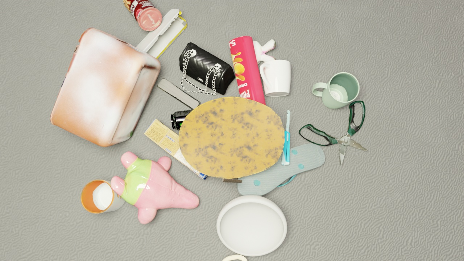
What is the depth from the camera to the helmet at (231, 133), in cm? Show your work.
Edge pixels: (178, 137), (284, 137)
Real size parallel to the image plane ~ 27.2 cm
Size in the image = 284 - 178 = 106 px
Focal length ~ 330 px
Distance = focal length * real size / size in the image = 330 * 27.2 / 106 = 84.7 cm
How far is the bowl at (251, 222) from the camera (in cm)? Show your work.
Edge pixels: (216, 226), (287, 226)
Real size parallel to the image plane ~ 18.3 cm
Size in the image = 287 - 216 = 71 px
Distance = focal length * real size / size in the image = 330 * 18.3 / 71 = 85.1 cm
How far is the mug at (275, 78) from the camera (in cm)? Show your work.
Edge pixels: (275, 59), (275, 96)
Real size parallel to the image plane ~ 10.3 cm
Size in the image = 96 - 59 = 37 px
Distance = focal length * real size / size in the image = 330 * 10.3 / 37 = 91.9 cm
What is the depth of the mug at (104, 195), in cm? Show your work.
Edge pixels: (80, 200), (124, 200)
Real size parallel to the image plane ~ 11.4 cm
Size in the image = 124 - 80 = 44 px
Distance = focal length * real size / size in the image = 330 * 11.4 / 44 = 85.5 cm
